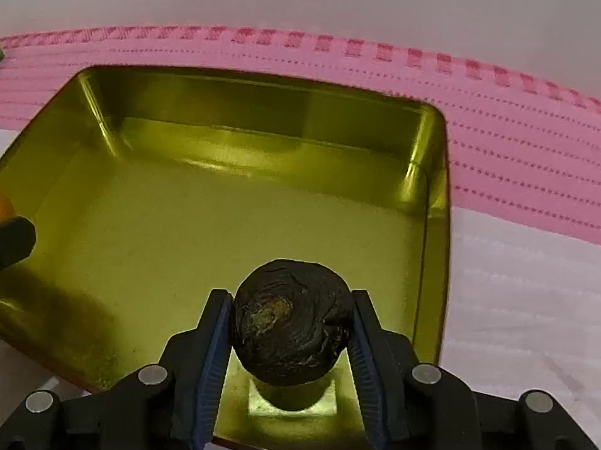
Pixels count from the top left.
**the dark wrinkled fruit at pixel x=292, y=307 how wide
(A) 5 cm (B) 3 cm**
(B)

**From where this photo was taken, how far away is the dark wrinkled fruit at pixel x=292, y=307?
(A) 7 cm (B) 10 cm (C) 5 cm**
(B)

